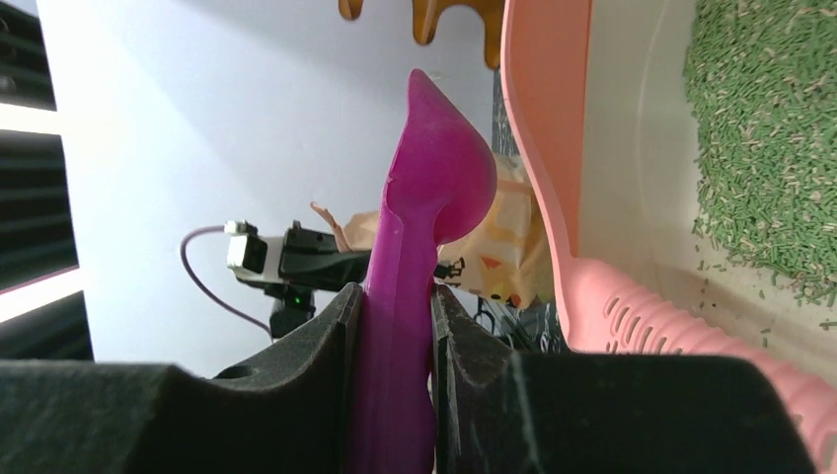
teleop check: sideways distance from claw to the purple plastic scoop, in inches? right 0.7 inches
After going 0.73 inches forward, am I still short of the purple plastic scoop? yes
